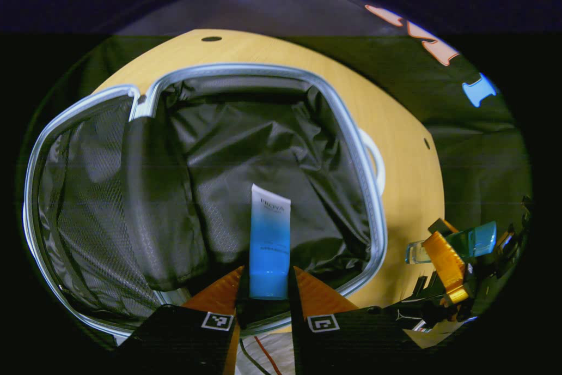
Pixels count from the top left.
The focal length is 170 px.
Grasp planning: width of the pale blue tube? (Unit: millimetres) Number only.
Answer: 35
Give me the range from the camera to the pale blue tube. (Unit: millimetres) Number only.
Answer: 138
